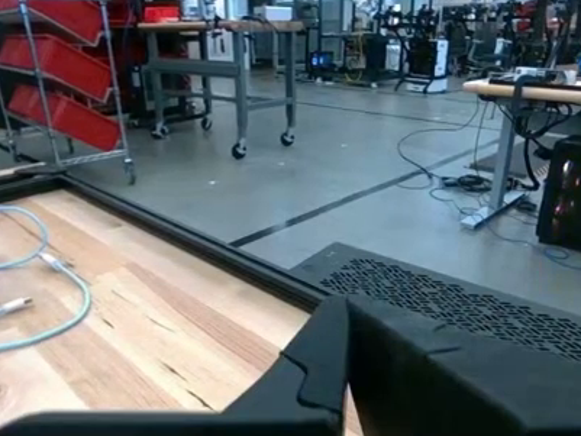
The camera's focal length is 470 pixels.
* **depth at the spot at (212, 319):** 403 millimeters.
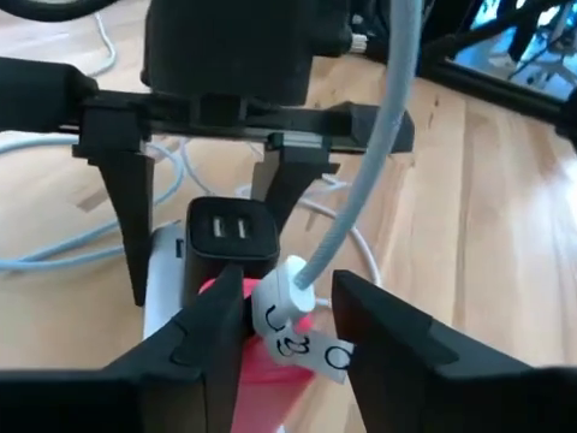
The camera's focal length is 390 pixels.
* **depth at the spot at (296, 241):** 246 millimeters.
